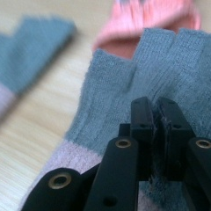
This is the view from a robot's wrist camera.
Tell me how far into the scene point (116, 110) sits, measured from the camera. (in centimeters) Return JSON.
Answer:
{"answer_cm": 10.3}
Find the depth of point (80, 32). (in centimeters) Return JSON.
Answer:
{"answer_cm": 24.6}
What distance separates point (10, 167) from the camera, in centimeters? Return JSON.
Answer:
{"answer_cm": 18.0}
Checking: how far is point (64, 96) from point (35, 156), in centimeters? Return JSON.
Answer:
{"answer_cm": 6.4}
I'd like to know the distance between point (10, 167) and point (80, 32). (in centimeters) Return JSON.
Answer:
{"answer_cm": 16.9}
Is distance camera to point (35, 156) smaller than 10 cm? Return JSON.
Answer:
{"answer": false}
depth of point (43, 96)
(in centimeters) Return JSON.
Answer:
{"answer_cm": 20.9}
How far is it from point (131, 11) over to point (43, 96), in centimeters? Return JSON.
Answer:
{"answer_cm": 12.5}
